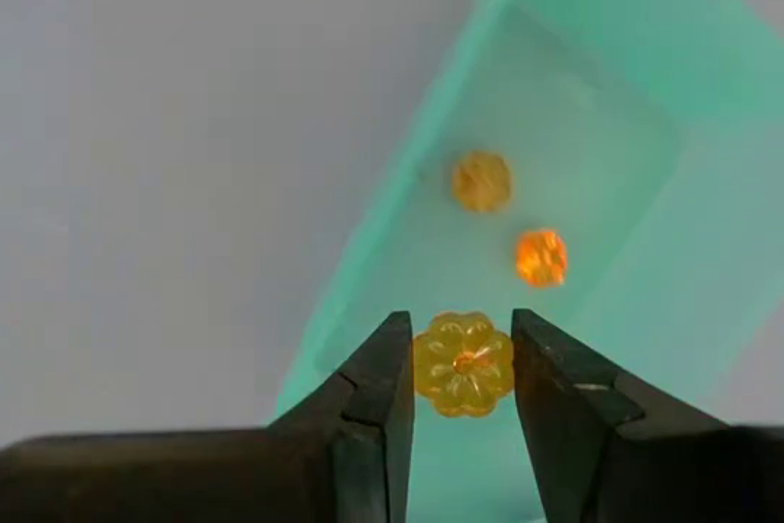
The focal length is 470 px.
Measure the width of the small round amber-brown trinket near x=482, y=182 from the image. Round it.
1 in
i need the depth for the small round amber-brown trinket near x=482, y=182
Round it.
7 in
